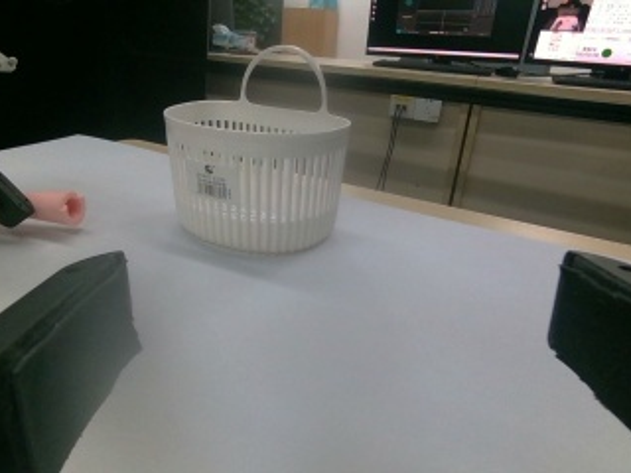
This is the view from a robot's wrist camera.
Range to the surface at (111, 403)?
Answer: 20.5 cm.
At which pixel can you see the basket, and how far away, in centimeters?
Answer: (259, 174), 31.4 cm
